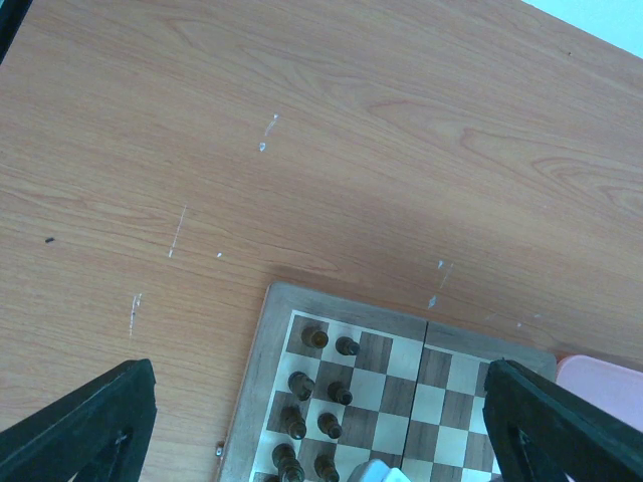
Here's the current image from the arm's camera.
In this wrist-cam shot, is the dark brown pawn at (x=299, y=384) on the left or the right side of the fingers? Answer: left
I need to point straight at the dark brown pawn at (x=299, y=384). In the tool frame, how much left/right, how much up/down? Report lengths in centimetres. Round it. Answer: 1 to the left and 15 down
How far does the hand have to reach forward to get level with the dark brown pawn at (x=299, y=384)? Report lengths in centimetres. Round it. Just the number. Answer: 15
